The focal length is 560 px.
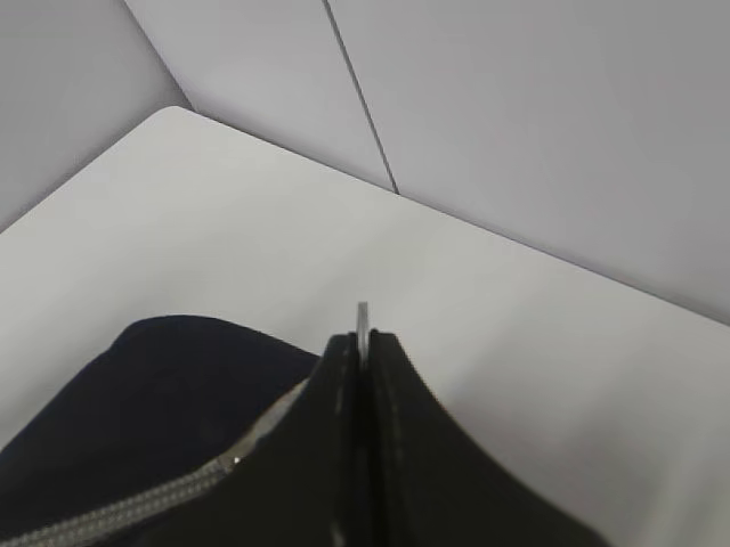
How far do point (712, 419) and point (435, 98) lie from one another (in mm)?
224

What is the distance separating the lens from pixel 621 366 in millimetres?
304

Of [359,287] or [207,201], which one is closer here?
[359,287]

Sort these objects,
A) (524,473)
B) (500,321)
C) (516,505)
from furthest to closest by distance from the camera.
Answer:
(500,321) > (524,473) > (516,505)

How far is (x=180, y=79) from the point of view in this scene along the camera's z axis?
0.665 m

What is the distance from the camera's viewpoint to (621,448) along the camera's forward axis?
279 millimetres

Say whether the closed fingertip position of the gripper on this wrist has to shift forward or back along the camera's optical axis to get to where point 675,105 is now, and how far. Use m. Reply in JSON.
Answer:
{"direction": "forward", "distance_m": 0.108}

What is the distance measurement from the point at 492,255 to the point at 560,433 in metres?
0.128

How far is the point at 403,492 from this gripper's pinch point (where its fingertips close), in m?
0.056

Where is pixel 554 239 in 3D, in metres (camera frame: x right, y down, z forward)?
(0.118, -0.008, 0.354)

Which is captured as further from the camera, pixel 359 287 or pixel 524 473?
pixel 359 287

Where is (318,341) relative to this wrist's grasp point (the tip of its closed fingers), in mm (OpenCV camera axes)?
(-32, 36, 263)

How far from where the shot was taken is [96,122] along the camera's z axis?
0.657 metres

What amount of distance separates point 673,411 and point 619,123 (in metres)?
0.146

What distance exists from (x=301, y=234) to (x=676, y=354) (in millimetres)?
281

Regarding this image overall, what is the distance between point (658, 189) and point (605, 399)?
11.2 cm

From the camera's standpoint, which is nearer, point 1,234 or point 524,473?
point 524,473

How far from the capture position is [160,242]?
52.0 cm

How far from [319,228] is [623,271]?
0.230 meters

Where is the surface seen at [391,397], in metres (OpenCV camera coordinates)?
(0.004, 0.023, 0.089)

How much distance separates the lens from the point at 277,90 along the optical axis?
0.488 m

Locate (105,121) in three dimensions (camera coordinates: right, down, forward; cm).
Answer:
(-30.8, -15.4, 66.3)

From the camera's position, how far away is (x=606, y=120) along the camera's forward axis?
0.846ft

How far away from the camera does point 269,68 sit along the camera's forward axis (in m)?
0.469

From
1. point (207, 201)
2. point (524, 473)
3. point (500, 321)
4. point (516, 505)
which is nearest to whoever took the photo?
point (516, 505)

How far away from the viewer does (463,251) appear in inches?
15.41

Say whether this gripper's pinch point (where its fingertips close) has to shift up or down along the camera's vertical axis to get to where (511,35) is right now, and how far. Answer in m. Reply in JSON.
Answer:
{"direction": "up", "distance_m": 0.126}
